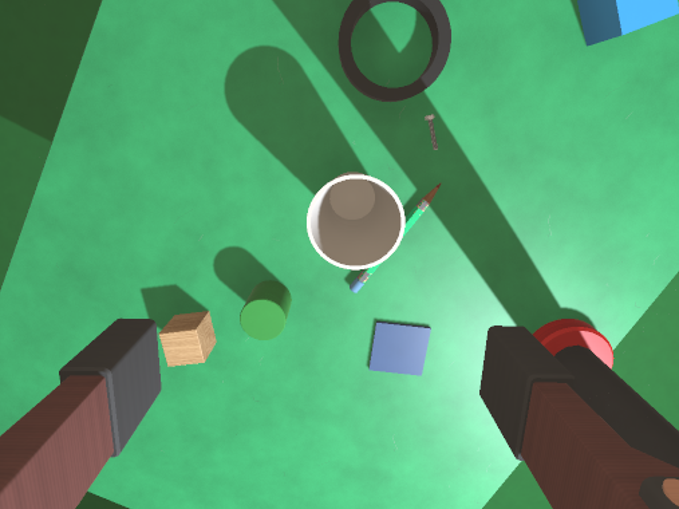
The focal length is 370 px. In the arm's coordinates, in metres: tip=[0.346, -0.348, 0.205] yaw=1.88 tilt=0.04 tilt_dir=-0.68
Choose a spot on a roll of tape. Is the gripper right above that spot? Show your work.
Roll of tape: pixel (418, 3)
Where the gripper would land: (337, 182)
Offset right in the picture ≈ 0.065 m
Offset up in the picture ≈ 0.160 m
Picture right, in the arm's axes = (cos(yaw), sin(yaw)) = (cos(1.88), sin(1.88)) = (-0.304, 0.953)
Picture up, in the arm's axes = (-sin(yaw), cos(yaw)) = (-0.953, -0.304)
Move = offset right × picture right + offset up × picture up = 0.065 × (-0.304, 0.953) + 0.160 × (-0.953, -0.304) = (-0.172, 0.013) m
Goal = tip + move = (0.346, -0.348) + (-0.172, 0.013) = (0.174, -0.335) m
Distance to move = √((-0.172)² + 0.013²) = 0.172 m
Lined up (within 0.02 m)? 0.172 ≥ 0.02, so no
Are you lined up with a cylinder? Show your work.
Cylinder: pixel (265, 310)
Where the gripper would land: (337, 182)
Offset right in the picture ≈ -0.066 m
Offset up in the picture ≈ -0.121 m
Picture right, in the arm's axes = (cos(yaw), sin(yaw)) = (cos(1.88), sin(1.88)) = (-0.304, 0.953)
Picture up, in the arm's axes = (-sin(yaw), cos(yaw)) = (-0.953, -0.304)
Move = offset right × picture right + offset up × picture up = -0.066 × (-0.304, 0.953) + (-0.121) × (-0.953, -0.304) = (0.135, -0.026) m
Goal = tip + move = (0.346, -0.348) + (0.135, -0.026) = (0.481, -0.374) m
Distance to move = √(0.135² + (-0.026)²) = 0.137 m
Lined up (within 0.02 m)? 0.137 ≥ 0.02, so no
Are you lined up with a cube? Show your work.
Cube: pixel (188, 339)
Where the gripper would land: (337, 182)
Offset right in the picture ≈ -0.147 m
Offset up in the picture ≈ -0.160 m
Picture right, in the arm's axes = (cos(yaw), sin(yaw)) = (cos(1.88), sin(1.88)) = (-0.304, 0.953)
Picture up, in the arm's axes = (-sin(yaw), cos(yaw)) = (-0.953, -0.304)
Move = offset right × picture right + offset up × picture up = -0.147 × (-0.304, 0.953) + (-0.160) × (-0.953, -0.304) = (0.197, -0.091) m
Goal = tip + move = (0.346, -0.348) + (0.197, -0.091) = (0.543, -0.439) m
Distance to move = √(0.197² + (-0.091)²) = 0.217 m
Lined up (within 0.02 m)? 0.217 ≥ 0.02, so no
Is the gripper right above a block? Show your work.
Block: pixel (630, 3)
Where the gripper would land: (337, 182)
Offset right in the picture ≈ 0.227 m
Offset up in the picture ≈ 0.157 m
Picture right, in the arm's axes = (cos(yaw), sin(yaw)) = (cos(1.88), sin(1.88)) = (-0.304, 0.953)
Picture up, in the arm's axes = (-sin(yaw), cos(yaw)) = (-0.953, -0.304)
Move = offset right × picture right + offset up × picture up = 0.227 × (-0.304, 0.953) + 0.157 × (-0.953, -0.304) = (-0.219, 0.169) m
Goal = tip + move = (0.346, -0.348) + (-0.219, 0.169) = (0.127, -0.179) m
Distance to move = √((-0.219)² + 0.169²) = 0.277 m
Lined up (within 0.02 m)? 0.277 ≥ 0.02, so no
